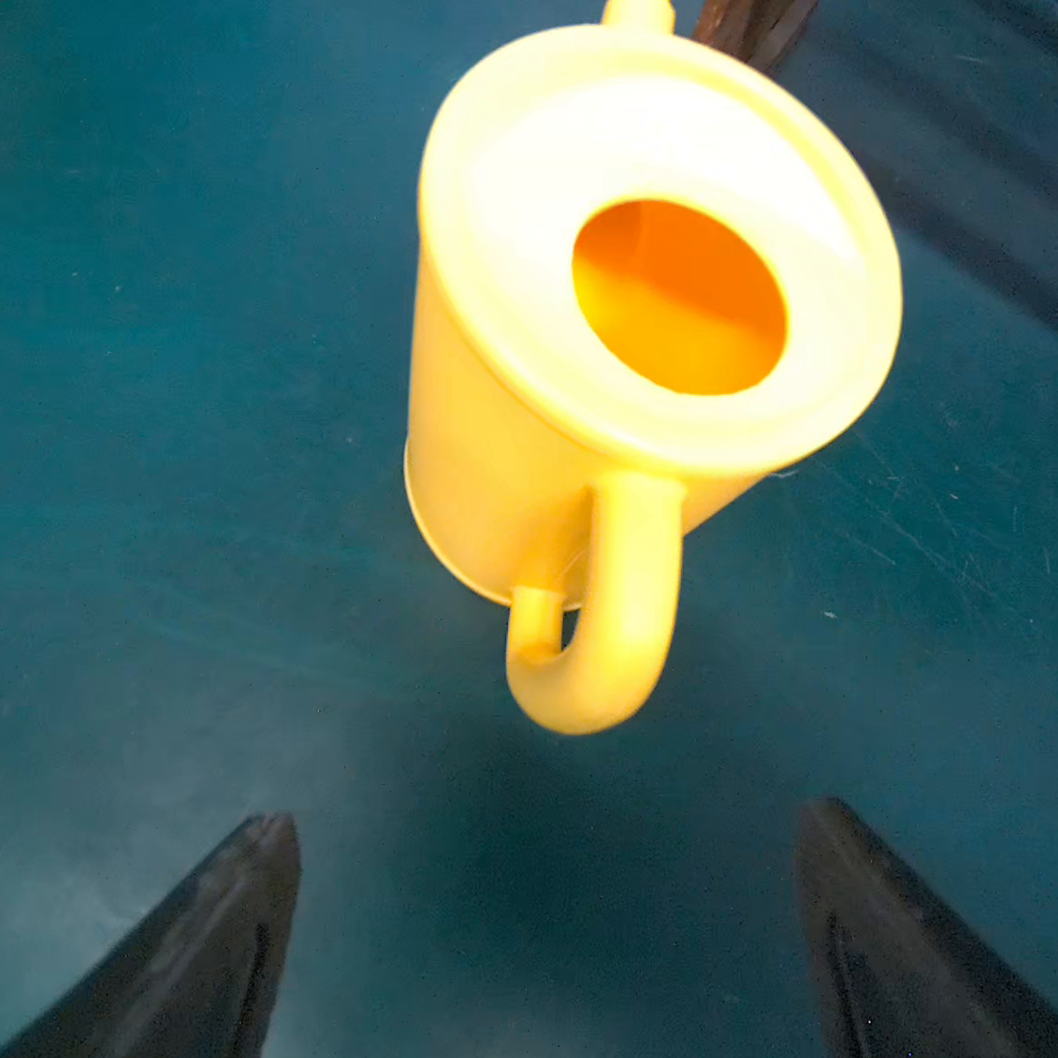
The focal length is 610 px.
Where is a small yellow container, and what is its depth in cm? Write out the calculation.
Pixel: (560, 431)
Opposite edges: (420, 223), (758, 479)
Size in the image = √((758 - 420)² + (479 - 223)²) = 424 px
True size ≈ 7.6 cm
Depth = focal length · true size / size in the image = 610 · 7.6 / 424 = 10.9 cm
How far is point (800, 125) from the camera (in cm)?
13.1
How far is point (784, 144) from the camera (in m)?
0.132
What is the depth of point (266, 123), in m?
0.258
